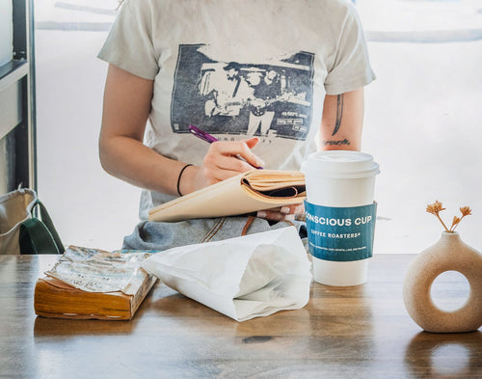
Query: Give me the direct distance from the crumpled paper at <239, 273> to the book cover at <93, 285>.
Result: roughly 0.174 metres
Query: Give the depth of the book cover relative to the camera.
Result: roughly 1.101 metres
Query: Which one is more in the foreground, the crumpled paper or the open notebook?
Result: the crumpled paper
Query: I need the actual distance from the plastic cup lid at <340, 164> to the open notebook at <235, 197>, not the on-screen one.
Result: roughly 0.191 metres
Query: Is the separation between point <150, 47> and the camera under 0.8 metres?
Result: nope
Query: Tell me which of the white coffee cup and point <305, 94> sits nearer to the lens.
Result: the white coffee cup
Query: What's the straight distance from point <338, 317> over to the white coffee cup at <340, 214>?
Result: roughly 0.131 metres
Query: I need to know which of point <126, 10> and point <338, 317> is farther from the camera.
Result: point <126, 10>
